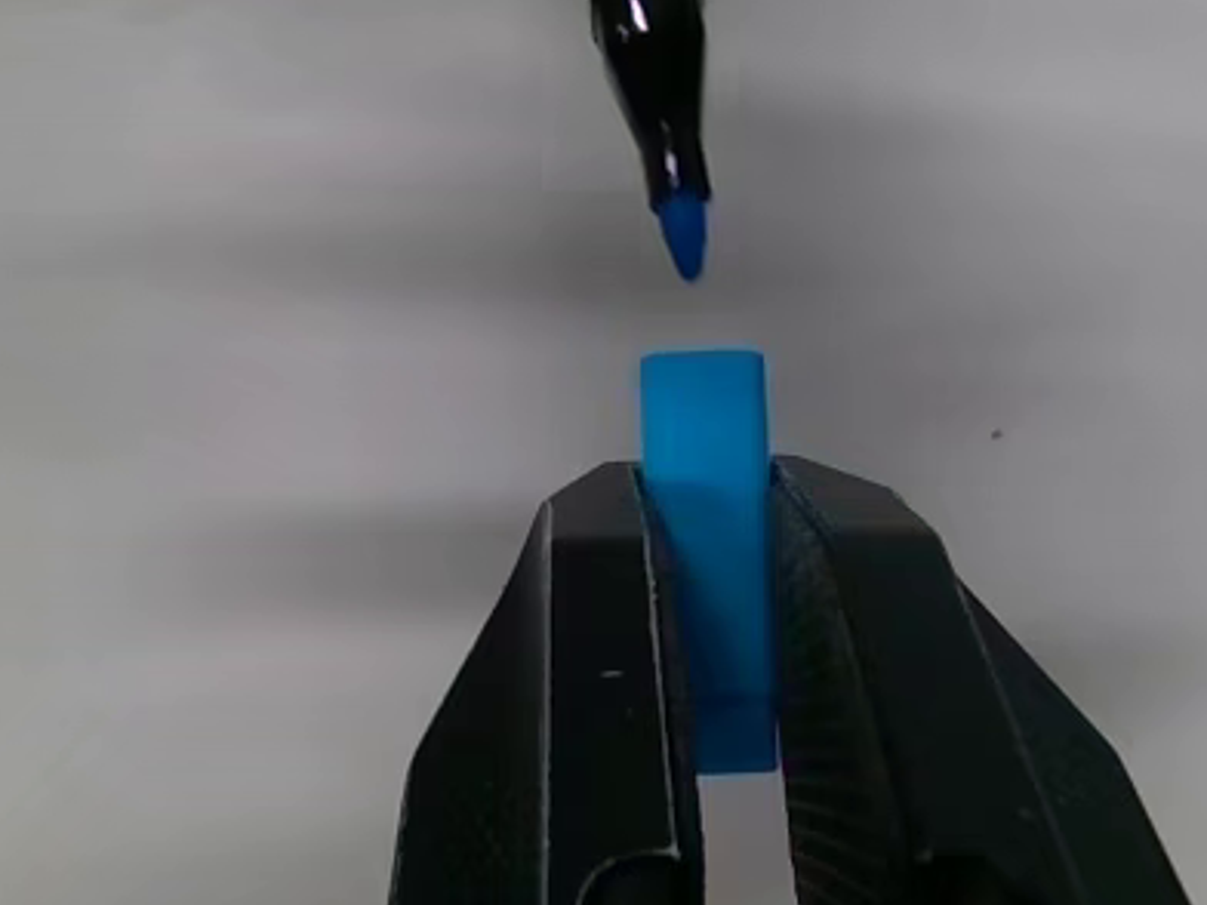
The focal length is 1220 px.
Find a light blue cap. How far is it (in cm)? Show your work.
Position in the image: (703, 469)
Endpoints: (704, 352), (713, 774)
Size in the image = sqrt((713 - 704)^2 + (774 - 352)^2) = 422 px
Physical size ≈ 3.2 cm
Depth = focal length * physical size / size in the image = 1220 * 3.2 / 422 = 9.3 cm
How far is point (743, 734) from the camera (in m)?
0.090
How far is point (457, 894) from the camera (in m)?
0.060
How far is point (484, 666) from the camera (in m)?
0.071
